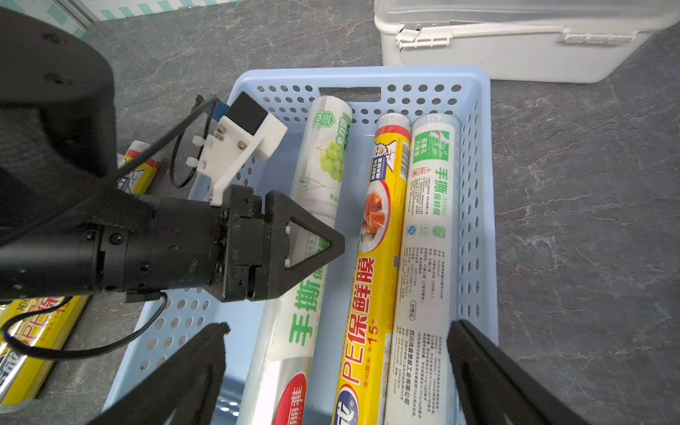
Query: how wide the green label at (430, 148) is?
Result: 1.3 in.
